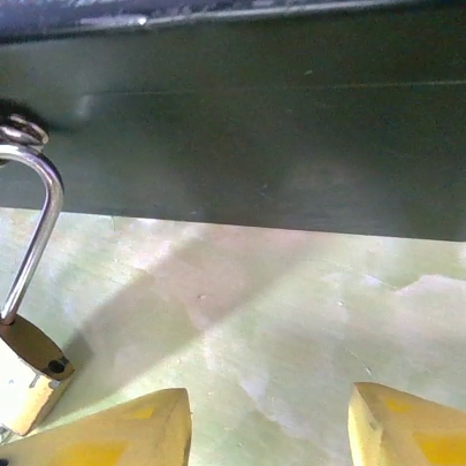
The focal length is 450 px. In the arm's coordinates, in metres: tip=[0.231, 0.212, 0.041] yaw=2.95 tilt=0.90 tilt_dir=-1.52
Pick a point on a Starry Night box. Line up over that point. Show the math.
Starry Night box: pixel (292, 105)
Spot straight below the gripper: (302, 413)
Error right in the image: about 0.016 m (as if seen from straight overhead; perspective puts the point's pixel left of the landing spot)
Error up in the image: about 0.047 m
Image right, in the arm's axes = (cos(yaw), sin(yaw)) = (cos(2.95), sin(2.95)) = (-0.982, 0.190)
Image up, in the arm's axes = (-sin(yaw), cos(yaw)) = (-0.190, -0.982)
Move = error right * image right + error up * image up = 0.016 * (-0.982, 0.190) + 0.047 * (-0.190, -0.982) = (-0.025, -0.043) m
New position = tip + move = (0.231, 0.212) + (-0.025, -0.043) = (0.206, 0.169) m
Length of the move = sqrt((-0.025)^2 + (-0.043)^2) = 0.050 m
Lined up before moving (within 0.02 m)? 0.050 >= 0.02, so no
